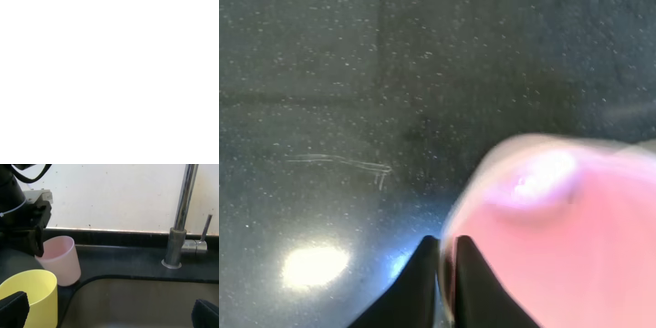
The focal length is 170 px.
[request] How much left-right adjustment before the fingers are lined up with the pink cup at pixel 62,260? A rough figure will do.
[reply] Close to 0.09 m to the left.
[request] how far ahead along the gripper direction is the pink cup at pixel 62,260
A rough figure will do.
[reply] Around 0.18 m forward.
